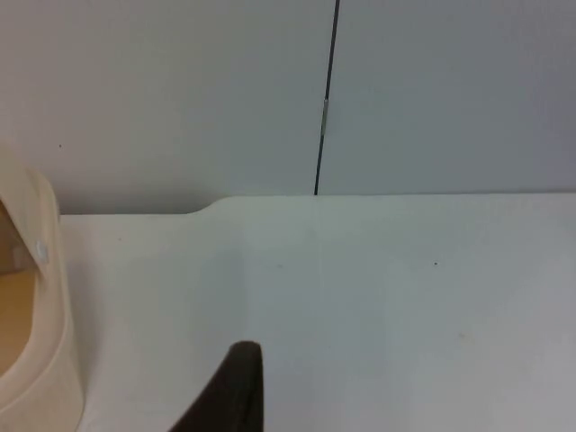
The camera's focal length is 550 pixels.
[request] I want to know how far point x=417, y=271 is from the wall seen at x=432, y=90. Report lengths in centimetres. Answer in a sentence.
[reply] Point x=417, y=271 and the wall seen at x=432, y=90 are 19.5 cm apart.
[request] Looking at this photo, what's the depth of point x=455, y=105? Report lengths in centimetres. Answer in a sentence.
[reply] From the viewpoint of this photo, point x=455, y=105 is 59.5 cm away.
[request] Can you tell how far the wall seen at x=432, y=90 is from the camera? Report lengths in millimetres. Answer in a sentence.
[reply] The wall seen at x=432, y=90 is at a depth of 578 mm.
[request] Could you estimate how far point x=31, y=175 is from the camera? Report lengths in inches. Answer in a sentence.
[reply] Point x=31, y=175 lies at roughly 18.6 in from the camera.
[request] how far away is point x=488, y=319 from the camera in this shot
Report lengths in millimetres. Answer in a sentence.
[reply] Point x=488, y=319 is at a depth of 570 mm.
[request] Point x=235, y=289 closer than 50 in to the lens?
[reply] yes
